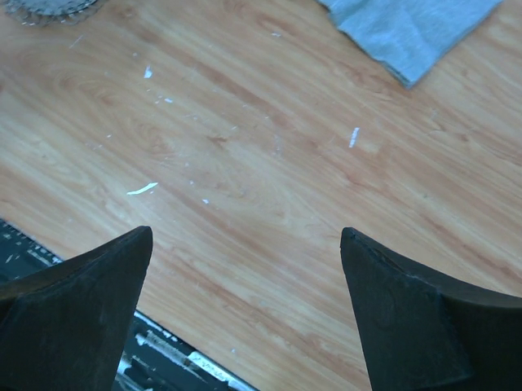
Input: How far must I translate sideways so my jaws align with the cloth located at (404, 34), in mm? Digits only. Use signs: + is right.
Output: 180
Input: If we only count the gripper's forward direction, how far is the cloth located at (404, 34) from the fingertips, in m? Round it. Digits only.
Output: 0.30
